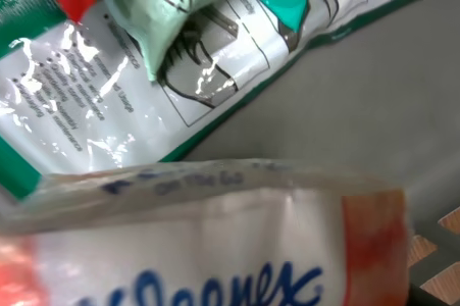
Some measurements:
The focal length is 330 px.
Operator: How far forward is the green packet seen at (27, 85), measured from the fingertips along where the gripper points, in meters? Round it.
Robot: approx. 0.05 meters
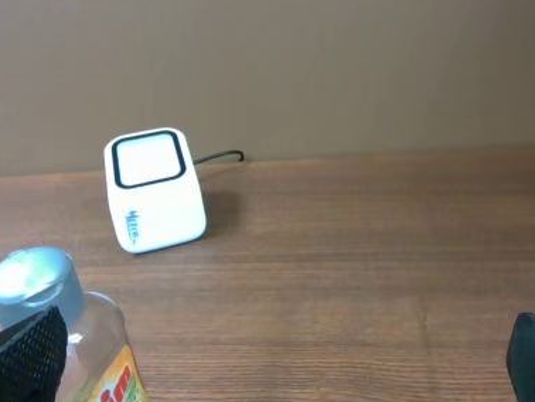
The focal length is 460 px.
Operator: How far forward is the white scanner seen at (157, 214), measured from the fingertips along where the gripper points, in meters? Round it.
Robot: approx. 0.32 meters
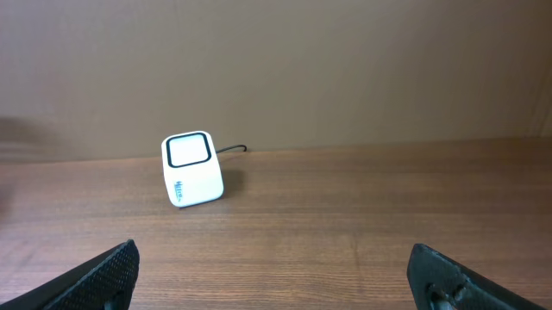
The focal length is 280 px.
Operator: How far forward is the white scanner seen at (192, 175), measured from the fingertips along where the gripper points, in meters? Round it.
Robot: approx. 0.32 meters
